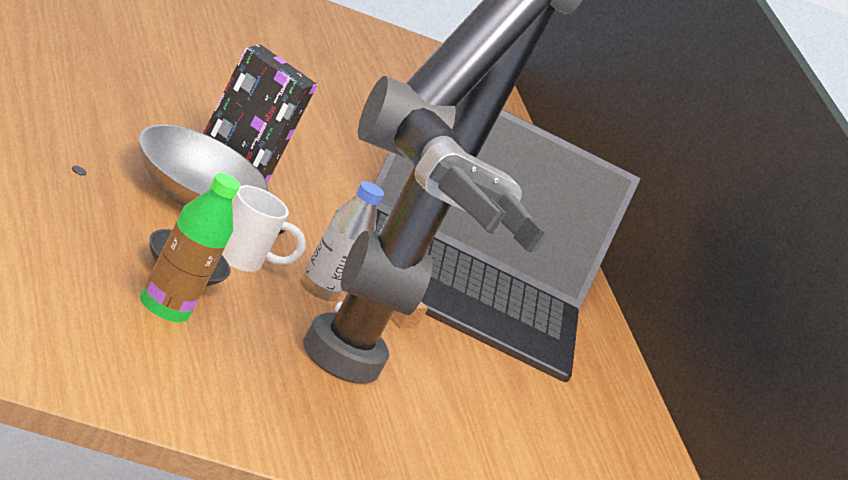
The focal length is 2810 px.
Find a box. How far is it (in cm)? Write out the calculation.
Position in the image: (261, 108)
Edge pixels: (238, 151), (284, 61)
Apparent size = √((284 − 238)² + (151 − 61)²) = 101 px
True size ≈ 12.8 cm
Distance = focal length × true size ÷ apparent size = 2810 × 12.8 ÷ 101 = 356.1 cm
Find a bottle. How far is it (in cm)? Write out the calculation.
Position in the image: (191, 252)
Edge pixels: (159, 316), (229, 176)
Apparent size = √((229 − 159)² + (316 − 176)²) = 157 px
True size ≈ 17.6 cm
Distance = focal length × true size ÷ apparent size = 2810 × 17.6 ÷ 157 = 315.0 cm
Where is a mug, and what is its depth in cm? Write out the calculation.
Position in the image: (259, 230)
Edge pixels: (260, 267), (273, 195)
Apparent size = √((273 − 260)² + (267 − 195)²) = 73 px
True size ≈ 8.7 cm
Distance = focal length × true size ÷ apparent size = 2810 × 8.7 ÷ 73 = 334.9 cm
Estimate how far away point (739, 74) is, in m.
3.616
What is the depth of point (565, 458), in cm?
326.9
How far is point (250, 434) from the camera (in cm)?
297.5
